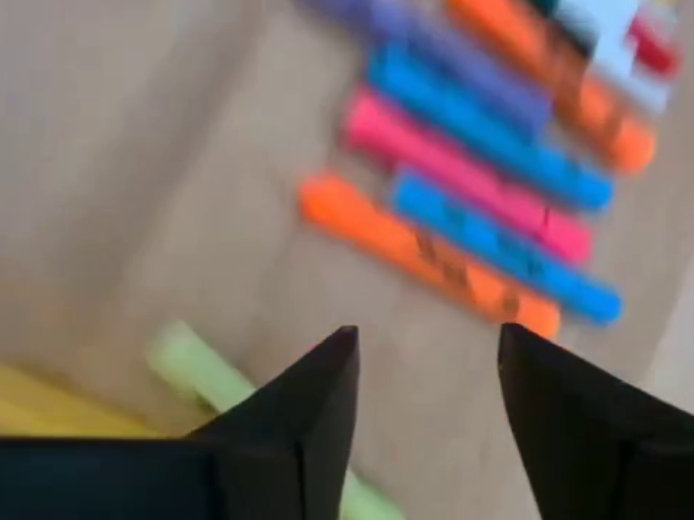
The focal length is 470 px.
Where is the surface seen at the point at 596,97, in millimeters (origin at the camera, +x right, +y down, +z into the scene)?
(110, -71, 197)

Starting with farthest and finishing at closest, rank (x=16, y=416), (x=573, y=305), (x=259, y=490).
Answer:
(x=573, y=305)
(x=16, y=416)
(x=259, y=490)

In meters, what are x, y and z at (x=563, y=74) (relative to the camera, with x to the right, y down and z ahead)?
(0.093, -0.080, 0.193)

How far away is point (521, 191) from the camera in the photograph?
194 millimetres

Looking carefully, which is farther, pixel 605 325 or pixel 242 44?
pixel 605 325

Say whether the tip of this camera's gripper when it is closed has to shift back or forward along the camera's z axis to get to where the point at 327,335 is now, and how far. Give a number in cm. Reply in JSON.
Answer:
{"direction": "forward", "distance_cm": 7.5}

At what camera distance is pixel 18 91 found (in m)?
0.160

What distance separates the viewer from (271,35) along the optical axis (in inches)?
7.04

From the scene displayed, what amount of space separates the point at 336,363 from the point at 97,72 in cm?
14.3

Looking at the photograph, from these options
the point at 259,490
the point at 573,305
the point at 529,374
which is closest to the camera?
the point at 259,490

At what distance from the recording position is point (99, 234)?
165mm

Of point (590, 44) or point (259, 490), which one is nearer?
point (259, 490)

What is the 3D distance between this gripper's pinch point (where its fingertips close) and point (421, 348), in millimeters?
86

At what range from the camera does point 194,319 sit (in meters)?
0.172

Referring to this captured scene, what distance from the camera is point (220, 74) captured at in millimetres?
175

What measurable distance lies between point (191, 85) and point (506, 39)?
0.416 feet

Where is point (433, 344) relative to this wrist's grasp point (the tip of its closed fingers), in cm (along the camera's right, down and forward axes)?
(1.8, 1.6, 8.5)

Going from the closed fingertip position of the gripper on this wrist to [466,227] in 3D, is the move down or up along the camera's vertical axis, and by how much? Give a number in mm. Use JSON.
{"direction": "up", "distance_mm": 32}

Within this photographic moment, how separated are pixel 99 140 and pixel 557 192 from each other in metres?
0.178

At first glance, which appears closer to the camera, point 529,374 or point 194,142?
point 529,374

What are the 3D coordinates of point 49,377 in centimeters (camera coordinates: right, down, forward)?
(-9.9, 3.9, 16.2)

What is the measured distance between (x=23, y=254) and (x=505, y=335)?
0.507 ft

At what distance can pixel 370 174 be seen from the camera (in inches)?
7.37

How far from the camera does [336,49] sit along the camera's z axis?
184mm

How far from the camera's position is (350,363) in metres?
0.087

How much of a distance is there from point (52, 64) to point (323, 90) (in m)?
0.092

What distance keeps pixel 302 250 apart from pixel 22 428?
11.0 centimetres
